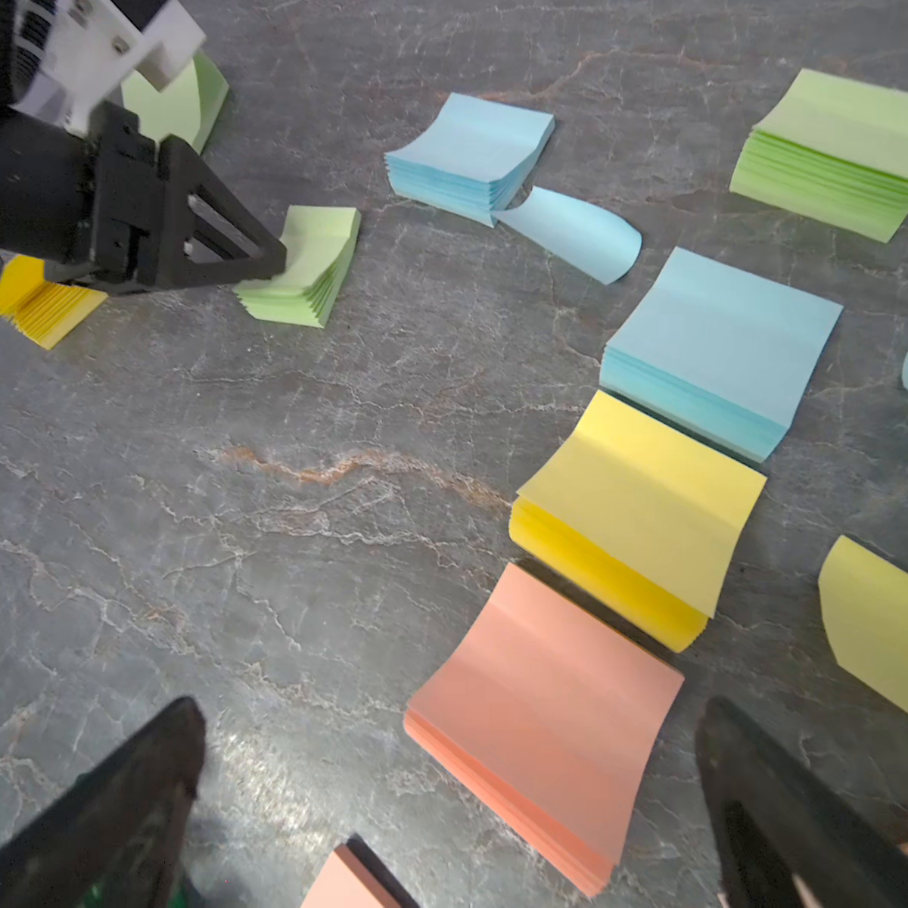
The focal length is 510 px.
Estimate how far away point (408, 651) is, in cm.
22.6
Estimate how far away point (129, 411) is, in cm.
32.0
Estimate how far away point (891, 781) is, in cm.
17.3
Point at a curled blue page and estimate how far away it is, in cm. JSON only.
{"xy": [579, 231], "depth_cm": 27.9}
